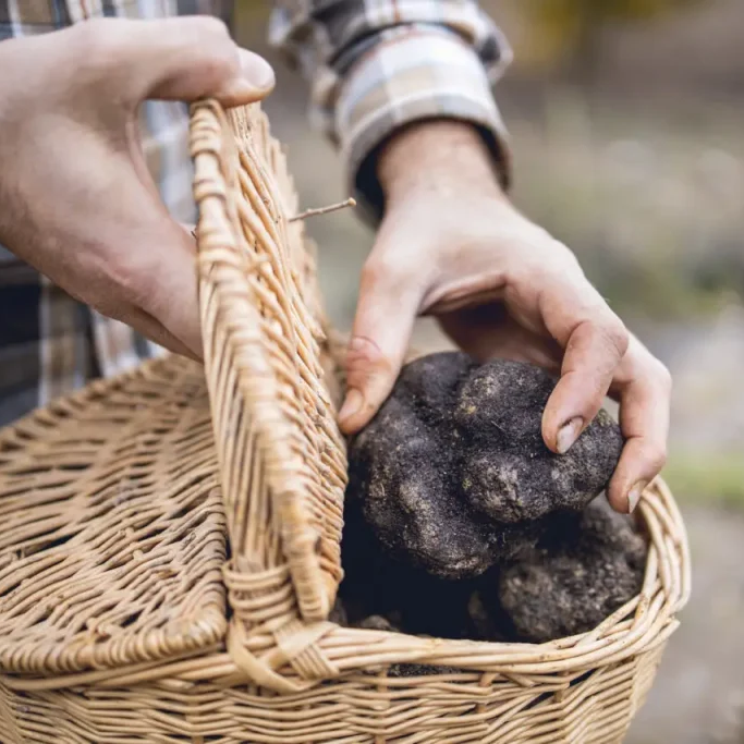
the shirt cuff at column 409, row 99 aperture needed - 9.3 cm
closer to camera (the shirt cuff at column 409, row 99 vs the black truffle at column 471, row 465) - the black truffle
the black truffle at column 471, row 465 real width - 10.8 cm
